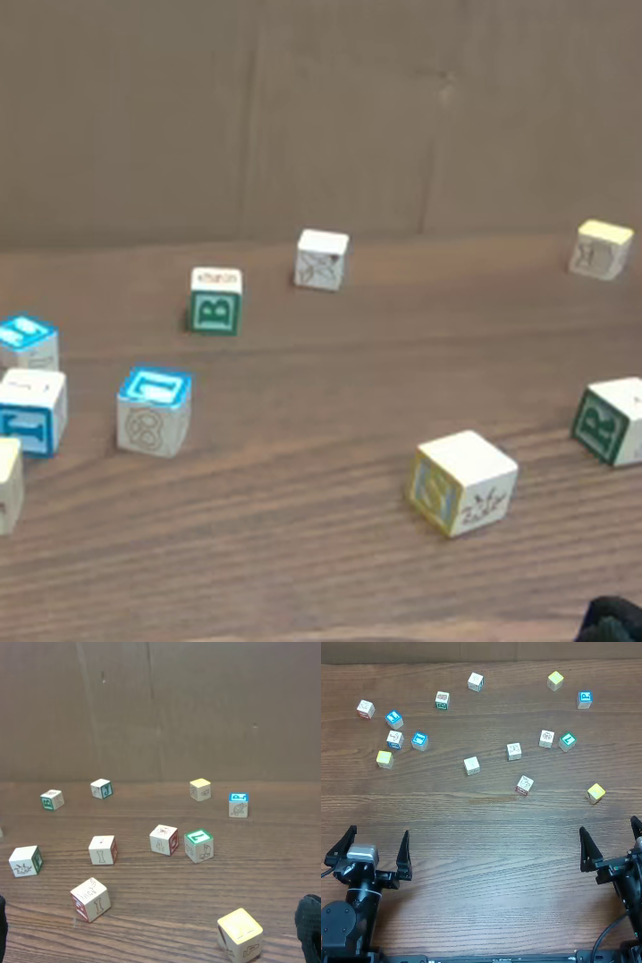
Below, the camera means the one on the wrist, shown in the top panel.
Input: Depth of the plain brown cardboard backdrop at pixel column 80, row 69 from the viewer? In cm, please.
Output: 56.4 centimetres
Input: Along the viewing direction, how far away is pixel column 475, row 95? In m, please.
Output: 0.660 metres
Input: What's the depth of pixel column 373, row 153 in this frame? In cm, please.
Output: 65.6 centimetres
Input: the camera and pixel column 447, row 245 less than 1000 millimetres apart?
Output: yes
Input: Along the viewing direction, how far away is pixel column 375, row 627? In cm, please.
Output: 32.0 centimetres
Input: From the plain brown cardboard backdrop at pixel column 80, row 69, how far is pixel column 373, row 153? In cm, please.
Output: 22.9 centimetres
